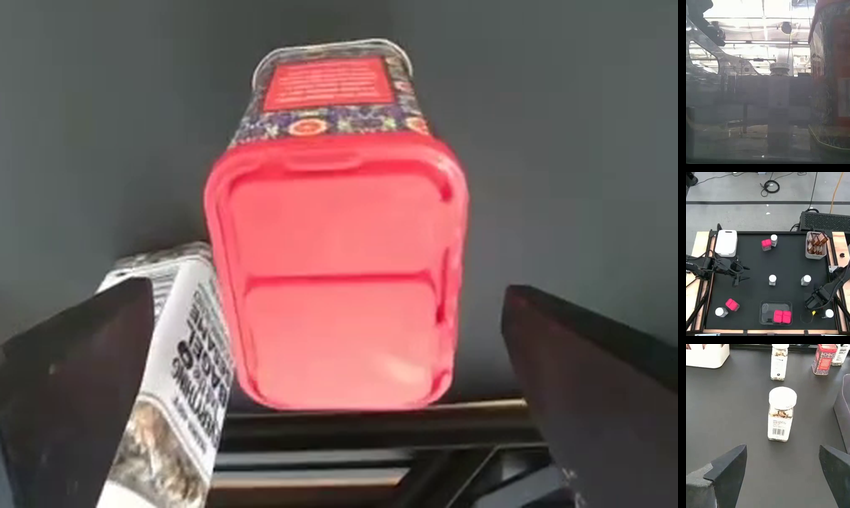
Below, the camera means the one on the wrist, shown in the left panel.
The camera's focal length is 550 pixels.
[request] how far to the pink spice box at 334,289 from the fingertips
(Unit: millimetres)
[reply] 6 millimetres
